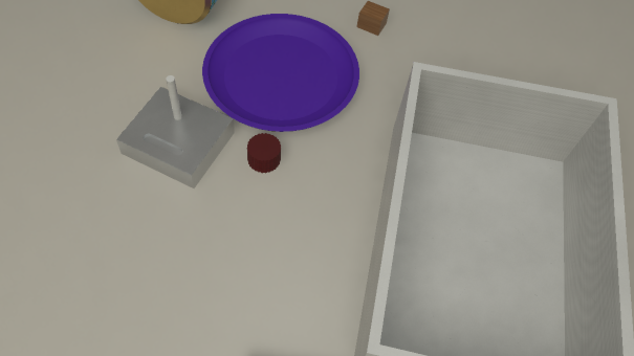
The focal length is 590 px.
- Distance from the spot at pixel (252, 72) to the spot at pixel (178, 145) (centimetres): 10.4
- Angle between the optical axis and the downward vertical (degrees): 33
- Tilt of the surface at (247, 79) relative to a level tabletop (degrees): 0
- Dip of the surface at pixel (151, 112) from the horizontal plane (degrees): 0
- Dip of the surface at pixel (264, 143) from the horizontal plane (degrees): 0
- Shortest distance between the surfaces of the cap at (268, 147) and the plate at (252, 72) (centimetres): 0.7
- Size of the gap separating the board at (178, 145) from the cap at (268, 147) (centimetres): 2.0
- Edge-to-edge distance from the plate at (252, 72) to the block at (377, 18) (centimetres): 2.7
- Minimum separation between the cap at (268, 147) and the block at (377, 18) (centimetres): 15.5
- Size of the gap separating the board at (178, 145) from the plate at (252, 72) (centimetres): 0.5
